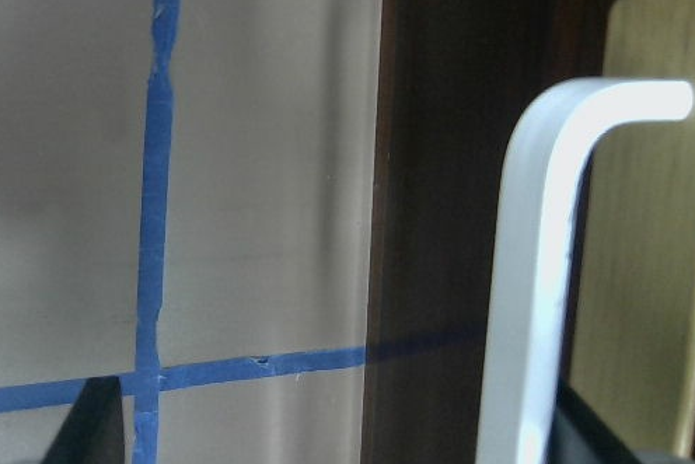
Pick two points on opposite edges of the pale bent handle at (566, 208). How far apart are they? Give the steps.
True size ≈ 8.4 cm
Edge pixels: (478, 438), (617, 80)
Size in the image = sqrt((617 - 478)^2 + (438 - 80)^2) = 384 px
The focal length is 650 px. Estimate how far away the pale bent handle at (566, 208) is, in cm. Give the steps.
Distance from the camera = focal length * true size / size in the image = 650 * 8.4 / 384 = 14.2 cm
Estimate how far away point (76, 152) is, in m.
0.243
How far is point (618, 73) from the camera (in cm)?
15.9
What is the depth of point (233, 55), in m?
0.259
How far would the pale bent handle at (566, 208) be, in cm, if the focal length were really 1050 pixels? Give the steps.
Distance from the camera = focal length * true size / size in the image = 1050 * 8.4 / 384 = 23.0 cm
